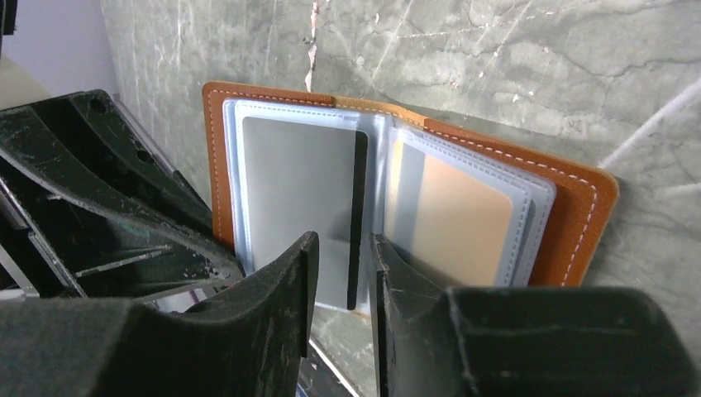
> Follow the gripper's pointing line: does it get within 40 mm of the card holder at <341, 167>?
yes
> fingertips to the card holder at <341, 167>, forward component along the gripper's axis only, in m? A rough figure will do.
0.02 m more.
